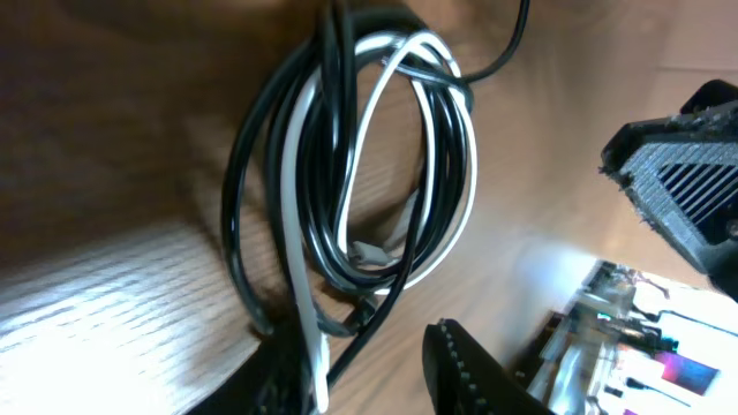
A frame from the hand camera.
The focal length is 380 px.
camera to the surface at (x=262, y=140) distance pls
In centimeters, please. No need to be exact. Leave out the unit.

12

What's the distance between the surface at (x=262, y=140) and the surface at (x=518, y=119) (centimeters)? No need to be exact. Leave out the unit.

20

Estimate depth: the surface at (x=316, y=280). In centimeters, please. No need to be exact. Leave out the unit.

15

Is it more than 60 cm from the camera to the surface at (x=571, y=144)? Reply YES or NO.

NO.

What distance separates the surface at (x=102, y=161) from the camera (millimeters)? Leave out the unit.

87

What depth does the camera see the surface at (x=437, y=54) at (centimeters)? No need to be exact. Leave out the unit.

16

